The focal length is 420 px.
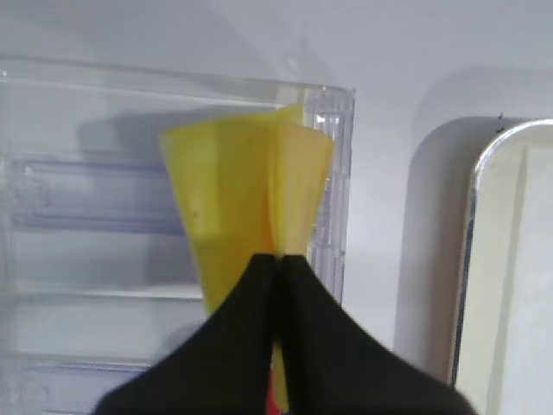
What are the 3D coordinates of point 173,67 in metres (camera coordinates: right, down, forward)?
(-0.050, -0.058, 0.205)

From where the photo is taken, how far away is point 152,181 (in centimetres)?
21.4

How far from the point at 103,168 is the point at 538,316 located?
0.231 meters

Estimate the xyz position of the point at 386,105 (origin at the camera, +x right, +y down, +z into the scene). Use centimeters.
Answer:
(5.2, -4.0, 20.4)

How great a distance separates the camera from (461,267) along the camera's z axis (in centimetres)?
20.1

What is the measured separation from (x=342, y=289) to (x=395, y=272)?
0.028m

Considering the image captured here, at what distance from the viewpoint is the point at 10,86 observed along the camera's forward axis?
0.687 ft

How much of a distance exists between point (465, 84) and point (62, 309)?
0.233 metres

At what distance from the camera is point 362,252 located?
0.215 meters

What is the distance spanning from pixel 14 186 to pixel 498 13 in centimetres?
24.9

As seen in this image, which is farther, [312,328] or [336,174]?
[336,174]

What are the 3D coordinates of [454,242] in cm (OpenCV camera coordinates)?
(8.9, 2.8, 21.3)

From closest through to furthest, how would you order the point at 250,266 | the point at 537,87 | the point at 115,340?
the point at 250,266
the point at 537,87
the point at 115,340

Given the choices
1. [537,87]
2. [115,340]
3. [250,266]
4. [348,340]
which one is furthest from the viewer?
[115,340]

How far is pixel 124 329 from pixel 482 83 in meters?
0.218

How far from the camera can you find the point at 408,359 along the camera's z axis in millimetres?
223

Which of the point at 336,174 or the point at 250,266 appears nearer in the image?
the point at 250,266

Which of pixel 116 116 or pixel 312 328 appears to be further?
pixel 116 116

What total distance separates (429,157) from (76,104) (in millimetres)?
175

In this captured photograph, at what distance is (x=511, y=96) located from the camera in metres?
0.201

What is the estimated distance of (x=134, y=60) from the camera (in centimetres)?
20.5

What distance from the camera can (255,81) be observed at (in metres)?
0.204

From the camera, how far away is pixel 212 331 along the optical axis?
0.077 m
